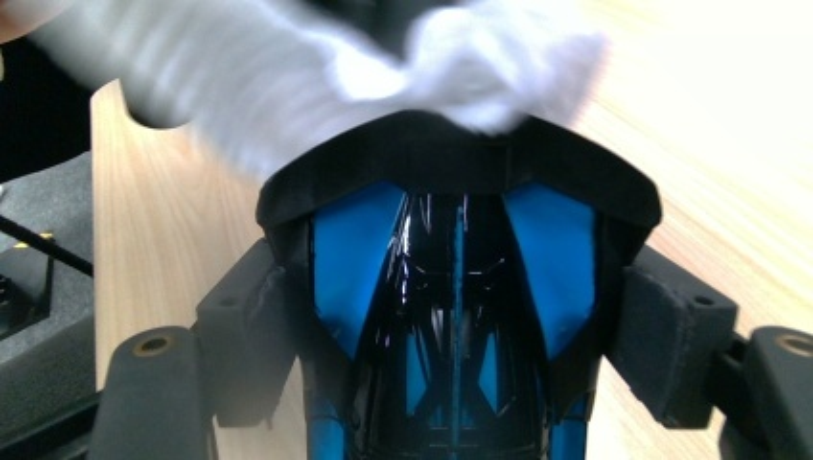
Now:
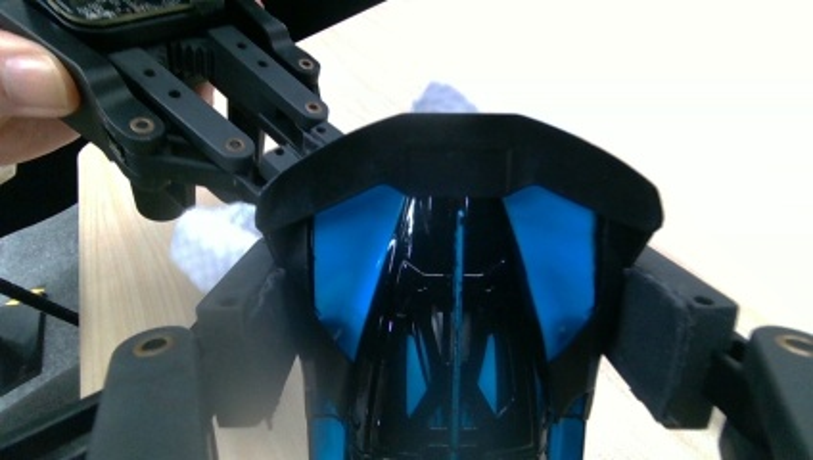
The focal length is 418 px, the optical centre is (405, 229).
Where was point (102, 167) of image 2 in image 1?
[116, 112]
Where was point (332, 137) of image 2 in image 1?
moved
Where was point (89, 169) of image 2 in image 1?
[103, 114]
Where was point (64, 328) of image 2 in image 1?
[72, 274]
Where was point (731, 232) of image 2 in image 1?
[810, 230]
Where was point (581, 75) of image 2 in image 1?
[641, 46]
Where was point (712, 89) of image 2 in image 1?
[792, 68]
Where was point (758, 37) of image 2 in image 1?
out of view
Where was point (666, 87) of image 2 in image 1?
[737, 64]
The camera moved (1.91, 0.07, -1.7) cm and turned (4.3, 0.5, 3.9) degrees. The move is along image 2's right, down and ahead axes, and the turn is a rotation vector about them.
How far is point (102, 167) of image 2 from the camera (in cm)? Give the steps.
In image 1: (116, 112)
Lens distortion: small
With the camera's turn undone = (116, 112) rotated by (-4.3, -0.5, -3.9) degrees = (109, 164)
Shift in x = 109 - 102 = 7 px, too small to triangulate
Depth ≈ 38.1 cm
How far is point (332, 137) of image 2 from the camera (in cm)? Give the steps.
In image 1: it moved, so can't triangulate
Depth ≈ 13.4 cm
